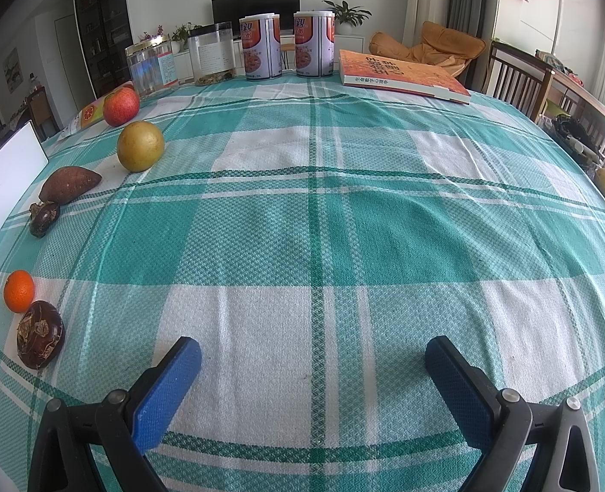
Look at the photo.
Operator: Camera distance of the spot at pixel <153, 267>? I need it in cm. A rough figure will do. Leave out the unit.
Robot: 14
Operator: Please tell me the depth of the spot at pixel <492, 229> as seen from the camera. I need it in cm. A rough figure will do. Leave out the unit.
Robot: 15
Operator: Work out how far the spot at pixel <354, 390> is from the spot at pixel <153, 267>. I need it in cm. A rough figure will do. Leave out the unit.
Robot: 13
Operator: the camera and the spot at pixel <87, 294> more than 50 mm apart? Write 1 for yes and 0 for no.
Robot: 1
